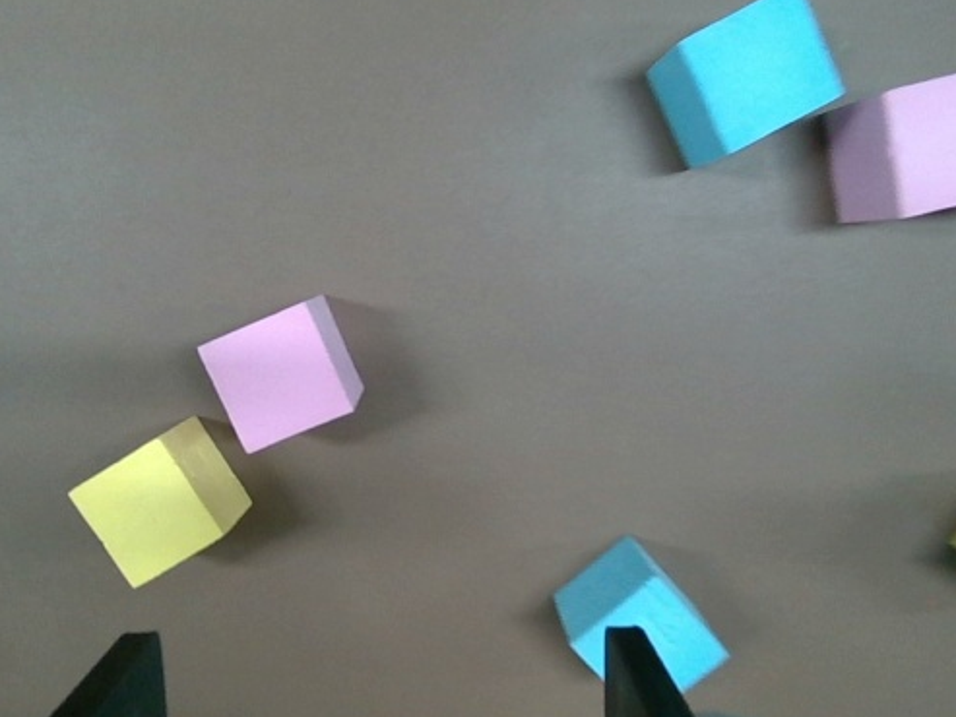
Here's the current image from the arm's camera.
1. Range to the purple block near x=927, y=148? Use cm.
35.9 centimeters
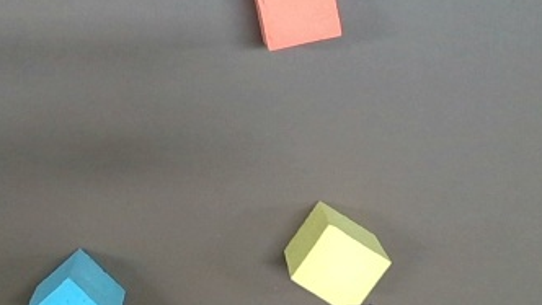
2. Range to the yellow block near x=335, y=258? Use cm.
52.9 centimeters
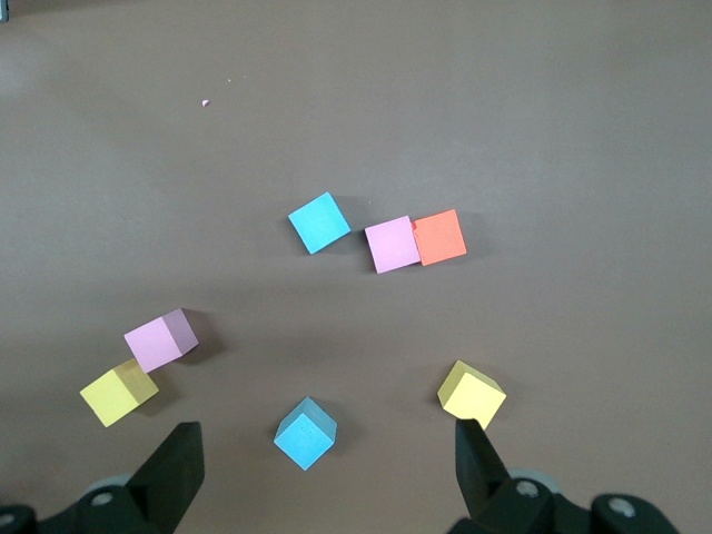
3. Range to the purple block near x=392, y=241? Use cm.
55.7 centimeters
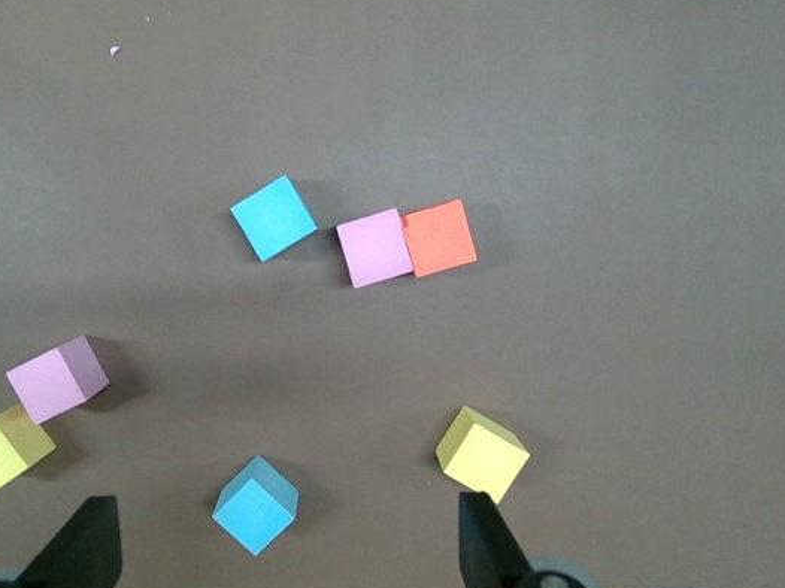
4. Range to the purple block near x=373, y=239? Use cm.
54.0 centimeters
